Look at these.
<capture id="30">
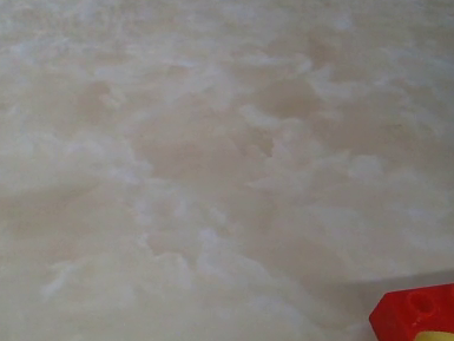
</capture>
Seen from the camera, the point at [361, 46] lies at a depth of 12.4 inches.
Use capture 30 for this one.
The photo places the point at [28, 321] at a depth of 6.4 inches.
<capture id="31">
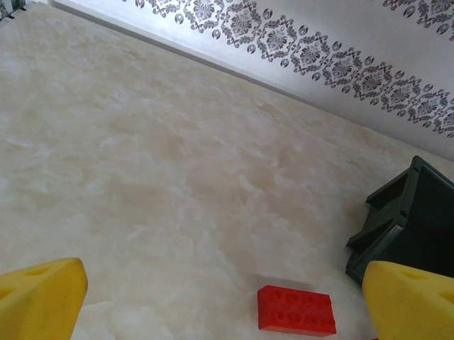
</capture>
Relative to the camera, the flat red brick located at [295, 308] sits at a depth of 9.2 inches.
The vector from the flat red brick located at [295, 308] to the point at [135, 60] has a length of 14.3 inches.
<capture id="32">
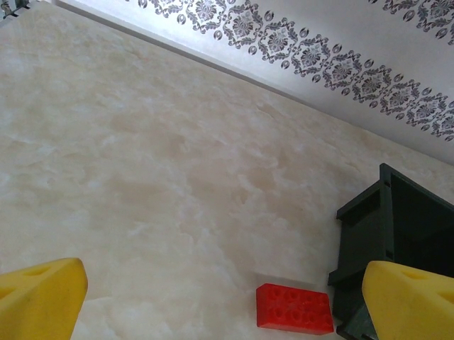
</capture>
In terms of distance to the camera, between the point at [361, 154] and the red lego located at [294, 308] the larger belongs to the point at [361, 154].
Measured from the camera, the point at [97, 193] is 10.0 inches away.
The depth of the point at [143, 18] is 16.9 inches.
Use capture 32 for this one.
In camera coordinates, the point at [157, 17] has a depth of 16.7 inches.
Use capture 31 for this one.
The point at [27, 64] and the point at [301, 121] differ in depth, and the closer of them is the point at [27, 64].
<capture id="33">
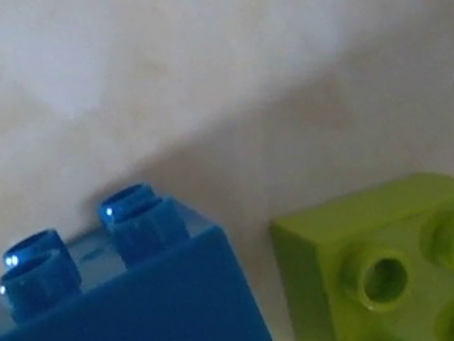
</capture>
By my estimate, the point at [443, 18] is 4.6 inches from the camera.
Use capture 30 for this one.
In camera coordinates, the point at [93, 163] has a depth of 8.8 inches.
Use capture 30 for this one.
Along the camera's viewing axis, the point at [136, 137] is 9.4 inches out.
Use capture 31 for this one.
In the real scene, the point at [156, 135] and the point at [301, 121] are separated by 9.4 inches, point to point.
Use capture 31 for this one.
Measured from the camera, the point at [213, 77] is 17.1 inches away.
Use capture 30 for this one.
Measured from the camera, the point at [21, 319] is 6.4 inches away.
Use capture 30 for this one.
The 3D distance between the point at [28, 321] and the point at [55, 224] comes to 1.8 inches.
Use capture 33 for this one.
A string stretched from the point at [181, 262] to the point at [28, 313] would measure 0.8 inches.
